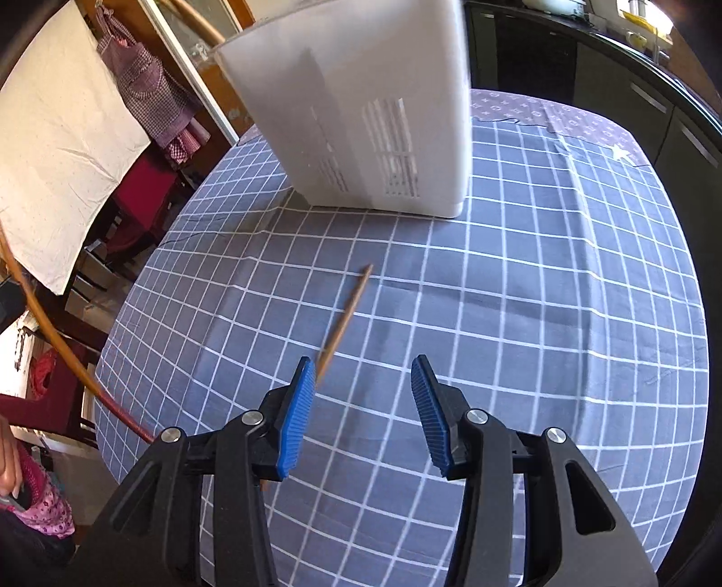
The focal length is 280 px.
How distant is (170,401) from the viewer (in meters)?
0.182

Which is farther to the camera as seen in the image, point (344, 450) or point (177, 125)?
point (177, 125)

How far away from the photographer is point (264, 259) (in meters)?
0.218

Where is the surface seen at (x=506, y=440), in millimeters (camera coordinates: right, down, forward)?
(43, 41, 64)

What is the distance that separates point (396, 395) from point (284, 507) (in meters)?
0.099

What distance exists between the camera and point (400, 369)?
0.152 m

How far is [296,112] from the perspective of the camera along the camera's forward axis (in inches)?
5.37

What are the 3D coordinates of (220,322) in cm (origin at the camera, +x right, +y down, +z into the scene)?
(-10.9, 1.9, 20.1)

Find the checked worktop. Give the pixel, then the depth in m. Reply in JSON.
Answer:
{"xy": [542, 293], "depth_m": 0.145}

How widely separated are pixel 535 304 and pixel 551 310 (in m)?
0.011

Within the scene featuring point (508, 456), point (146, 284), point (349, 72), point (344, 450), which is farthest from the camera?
point (146, 284)

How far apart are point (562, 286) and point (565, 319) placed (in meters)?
0.022

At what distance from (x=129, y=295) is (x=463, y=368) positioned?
379mm

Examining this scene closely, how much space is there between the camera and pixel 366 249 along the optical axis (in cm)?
19.3

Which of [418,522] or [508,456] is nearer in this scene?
[508,456]

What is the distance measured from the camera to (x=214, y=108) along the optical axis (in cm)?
82.8

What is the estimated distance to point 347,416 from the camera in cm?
14.7

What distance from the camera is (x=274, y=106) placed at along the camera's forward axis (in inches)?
5.32
